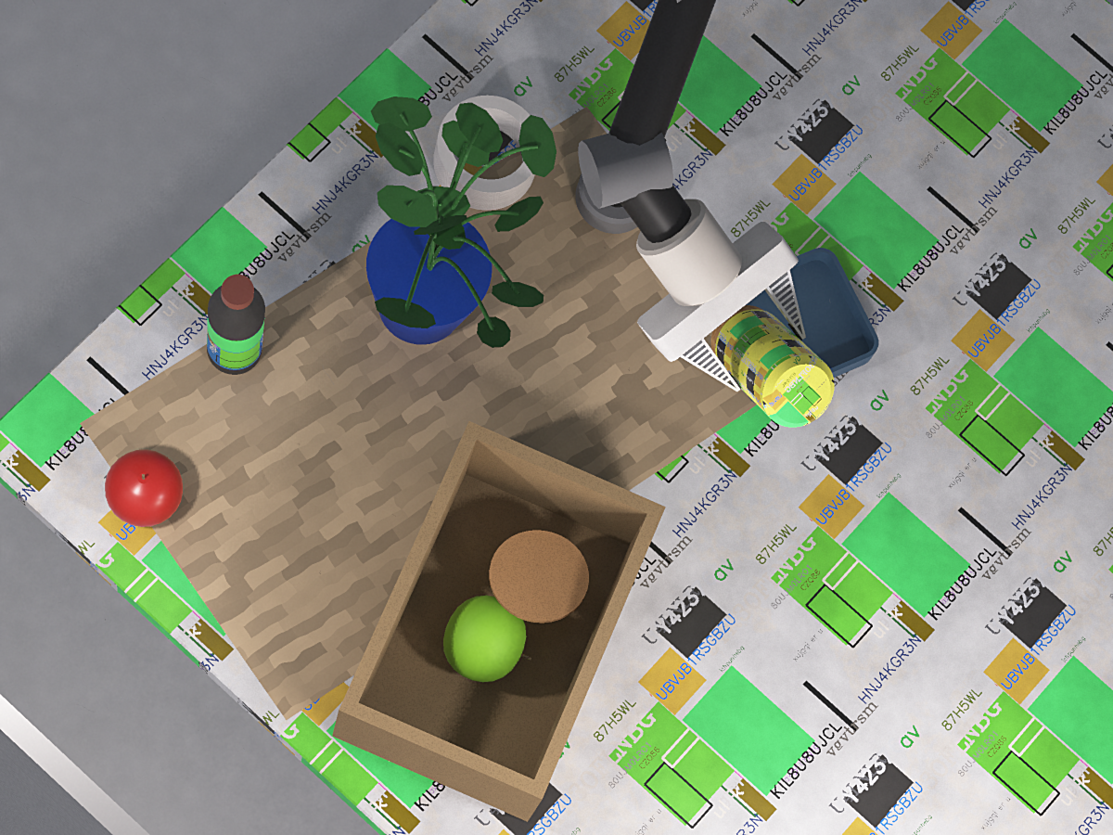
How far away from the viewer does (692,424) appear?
2.96 metres

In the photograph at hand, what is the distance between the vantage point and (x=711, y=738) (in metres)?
2.87

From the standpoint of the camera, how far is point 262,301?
2.82m

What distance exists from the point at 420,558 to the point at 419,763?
19.1 centimetres

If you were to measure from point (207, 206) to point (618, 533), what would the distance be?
3.690 feet

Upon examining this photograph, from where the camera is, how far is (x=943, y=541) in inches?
116.45

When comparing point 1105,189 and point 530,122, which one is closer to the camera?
point 530,122

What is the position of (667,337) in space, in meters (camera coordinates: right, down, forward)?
(0.095, -0.069, 2.583)

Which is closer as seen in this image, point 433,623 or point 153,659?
point 433,623

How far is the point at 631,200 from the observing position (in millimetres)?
2535

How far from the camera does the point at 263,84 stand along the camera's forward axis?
12.745 feet

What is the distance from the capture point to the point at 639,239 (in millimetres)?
2583

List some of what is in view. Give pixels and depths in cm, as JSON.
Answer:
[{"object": "bottle", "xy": [236, 326], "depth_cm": 279.8}, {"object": "jar", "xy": [773, 366], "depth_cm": 258.6}]

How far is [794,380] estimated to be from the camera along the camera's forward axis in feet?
8.49

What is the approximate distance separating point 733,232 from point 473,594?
462 millimetres

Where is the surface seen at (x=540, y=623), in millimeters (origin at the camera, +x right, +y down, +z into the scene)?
(-16, 197, 2881)

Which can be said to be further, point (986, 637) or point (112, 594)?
point (112, 594)

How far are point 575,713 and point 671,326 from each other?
389 mm
